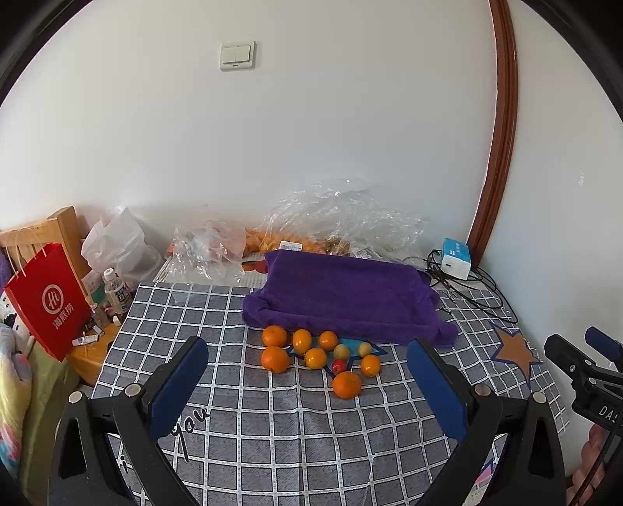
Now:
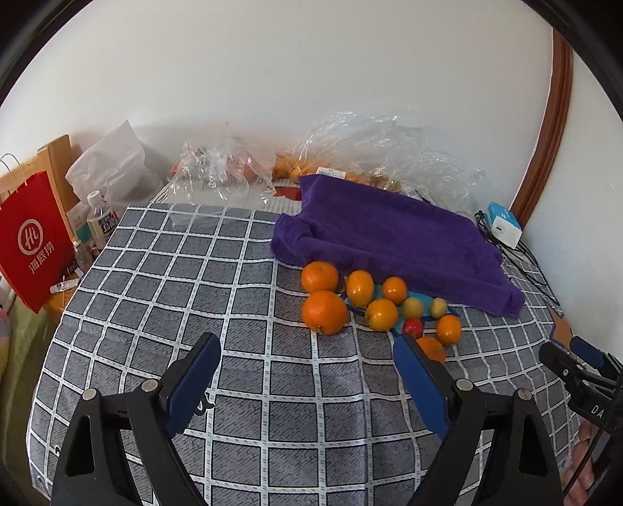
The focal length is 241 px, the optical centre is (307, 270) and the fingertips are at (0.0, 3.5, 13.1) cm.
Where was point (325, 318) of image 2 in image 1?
[273, 363]
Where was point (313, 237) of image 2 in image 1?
[269, 309]
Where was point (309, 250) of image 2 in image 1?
[266, 318]
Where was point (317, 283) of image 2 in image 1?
[271, 341]
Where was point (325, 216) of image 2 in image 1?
[282, 289]
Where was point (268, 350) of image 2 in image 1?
[241, 383]
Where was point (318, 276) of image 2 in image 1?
[271, 336]
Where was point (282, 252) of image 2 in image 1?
[250, 320]
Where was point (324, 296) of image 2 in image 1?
[273, 350]
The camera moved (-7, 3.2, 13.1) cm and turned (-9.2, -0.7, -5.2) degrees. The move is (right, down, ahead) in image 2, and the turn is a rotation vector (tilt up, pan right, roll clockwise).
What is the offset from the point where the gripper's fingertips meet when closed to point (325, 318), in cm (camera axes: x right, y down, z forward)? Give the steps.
In image 1: (273, 363)
Lens distortion: too large to triangulate
Depth by eye ≈ 20.7 cm
Right of the camera = (x - centre x) · depth / focal length = (325 - 307) · 20.7 / 241 = 1.5 cm
Down from the camera = (y - centre y) · depth / focal length = (318 - 270) · 20.7 / 241 = 4.1 cm
Offset = (right, down, depth) - fingertips = (1.5, 4.1, 20.7) - (0.0, 3.5, 13.1) = (1.5, 0.6, 7.6) cm
Would closing now pinch that exact spot? no
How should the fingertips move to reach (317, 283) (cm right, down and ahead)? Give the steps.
In image 1: (271, 341)
Lens distortion: too large to triangulate
Depth by eye ≈ 24.5 cm
Right of the camera = (x - centre x) · depth / focal length = (317 - 307) · 24.5 / 241 = 1.0 cm
Down from the camera = (y - centre y) · depth / focal length = (283 - 270) · 24.5 / 241 = 1.3 cm
Offset = (right, down, depth) - fingertips = (1.0, 1.3, 24.5) - (0.0, 3.5, 13.1) = (1.0, -2.2, 11.4) cm
Would closing now pinch that exact spot? no
